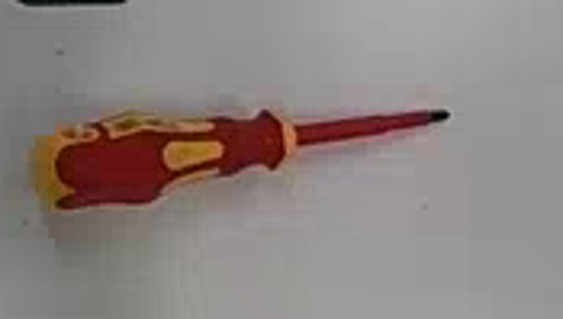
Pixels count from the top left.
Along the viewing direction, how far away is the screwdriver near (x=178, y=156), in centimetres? 26.5
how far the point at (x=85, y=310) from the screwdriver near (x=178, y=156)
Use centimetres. 6.9
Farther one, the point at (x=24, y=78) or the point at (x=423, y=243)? point at (x=423, y=243)
